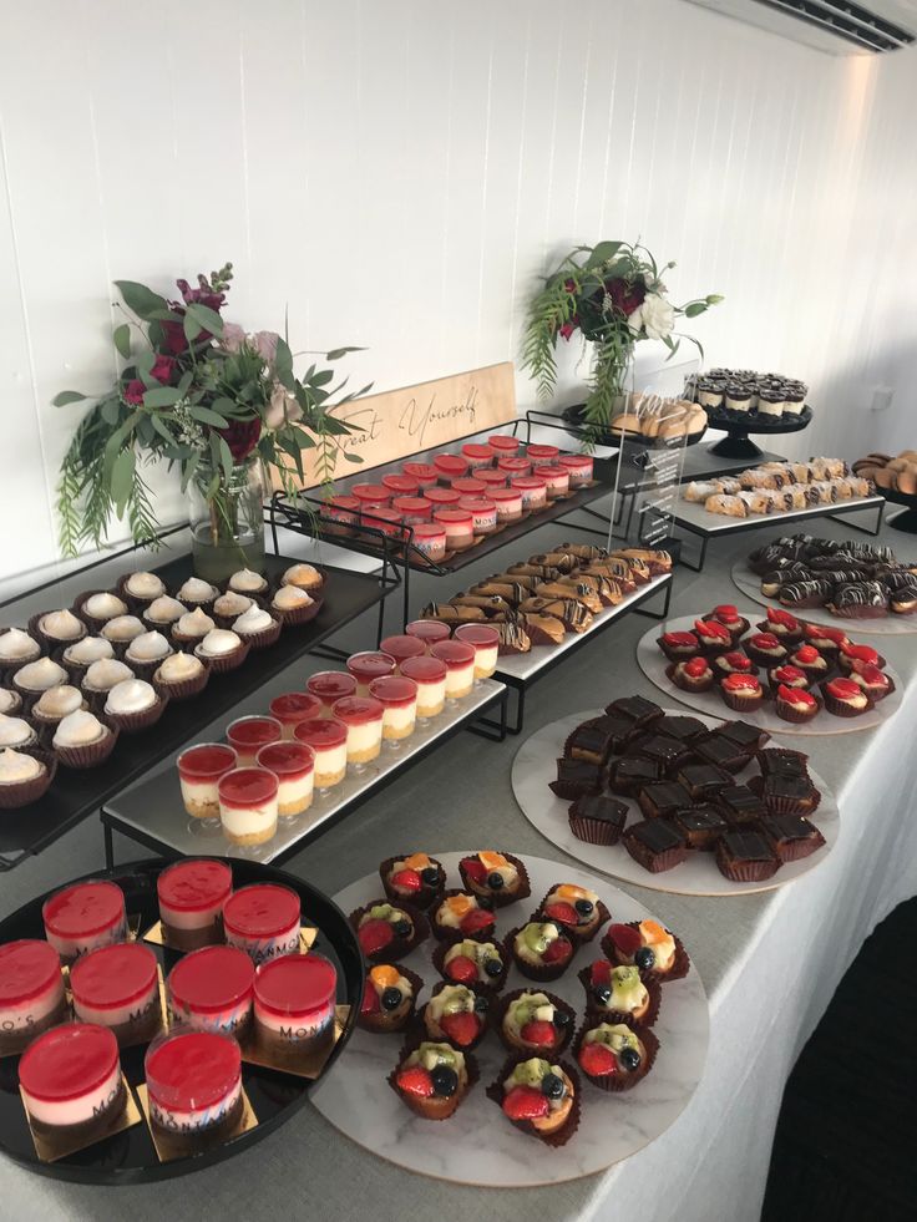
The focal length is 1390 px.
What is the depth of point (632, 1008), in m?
1.160
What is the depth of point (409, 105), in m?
1.865
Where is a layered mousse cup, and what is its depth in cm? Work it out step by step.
Location: (194, 1086)
Endpoints: (191, 1032), (197, 1149)
Apparent size = sqrt((197 - 191)^2 + (1149 - 1032)^2) = 117 px
True size ≈ 8.4 cm
Distance = focal length * true size / apparent size = 1390 * 8.4 / 117 = 99.8 cm
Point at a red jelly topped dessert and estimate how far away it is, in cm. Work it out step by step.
Location: (72, 1081)
Endpoints: (71, 1023), (74, 1139)
Apparent size = sqrt((74 - 71)^2 + (1139 - 1023)^2) = 116 px
True size ≈ 8.2 cm
Distance = focal length * true size / apparent size = 1390 * 8.2 / 116 = 98.3 cm
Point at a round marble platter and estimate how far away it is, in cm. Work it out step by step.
Location: (481, 1117)
Endpoints: (320, 1110), (705, 1024)
Apparent size = sqrt((705 - 320)^2 + (1110 - 1024)^2) = 394 px
True size ≈ 31.2 cm
Distance = focal length * true size / apparent size = 1390 * 31.2 / 394 = 110.1 cm
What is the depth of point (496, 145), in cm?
206.7
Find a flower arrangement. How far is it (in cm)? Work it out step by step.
Location: (193, 415)
Endpoints: (59, 490), (353, 348)
Apparent size = sqrt((353 - 59)^2 + (490 - 348)^2) = 326 px
True size ≈ 35.4 cm
Distance = focal length * true size / apparent size = 1390 * 35.4 / 326 = 150.9 cm
